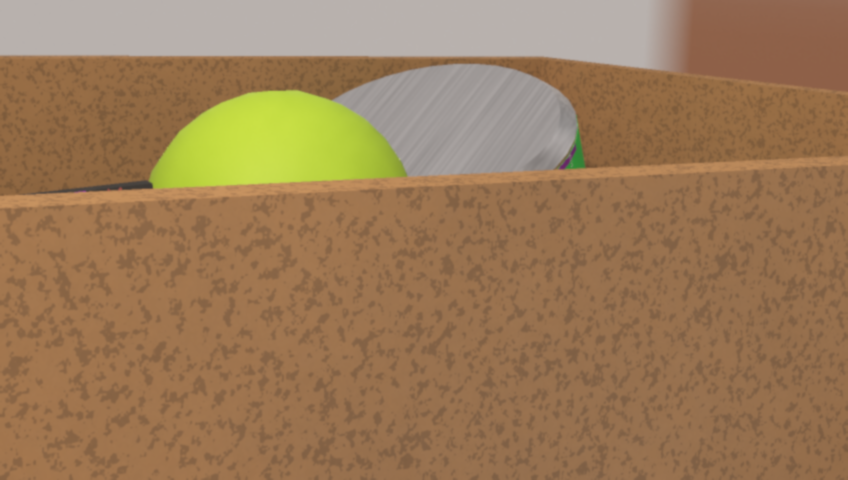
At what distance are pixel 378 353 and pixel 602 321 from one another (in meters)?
0.04

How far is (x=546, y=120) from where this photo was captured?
0.50 m

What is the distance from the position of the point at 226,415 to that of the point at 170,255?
0.03 m

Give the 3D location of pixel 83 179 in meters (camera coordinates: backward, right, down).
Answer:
(-0.522, -0.096, -0.017)

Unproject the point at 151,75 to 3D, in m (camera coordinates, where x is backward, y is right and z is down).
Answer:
(-0.530, -0.078, -0.047)

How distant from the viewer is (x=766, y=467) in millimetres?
336

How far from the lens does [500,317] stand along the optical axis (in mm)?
291

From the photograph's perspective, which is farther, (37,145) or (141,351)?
(37,145)

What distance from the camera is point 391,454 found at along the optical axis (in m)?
0.28

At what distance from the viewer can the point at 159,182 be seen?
39.2 centimetres

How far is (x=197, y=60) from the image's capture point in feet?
1.77

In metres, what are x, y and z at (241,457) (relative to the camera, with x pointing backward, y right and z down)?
(-0.265, -0.026, 0.031)

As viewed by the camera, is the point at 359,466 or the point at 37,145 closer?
the point at 359,466

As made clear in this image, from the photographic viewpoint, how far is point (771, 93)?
0.54 m

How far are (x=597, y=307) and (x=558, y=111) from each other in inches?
8.14

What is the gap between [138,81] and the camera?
0.53 meters

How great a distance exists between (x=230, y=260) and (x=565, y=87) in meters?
0.36

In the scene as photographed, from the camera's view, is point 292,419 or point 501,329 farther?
point 501,329

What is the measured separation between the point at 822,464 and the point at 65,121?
25.4cm

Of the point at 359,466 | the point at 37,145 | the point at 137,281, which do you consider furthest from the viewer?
the point at 37,145

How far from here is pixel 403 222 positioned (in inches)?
10.89

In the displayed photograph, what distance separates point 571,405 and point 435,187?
48 mm

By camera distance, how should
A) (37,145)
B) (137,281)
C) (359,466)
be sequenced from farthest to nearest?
(37,145), (359,466), (137,281)
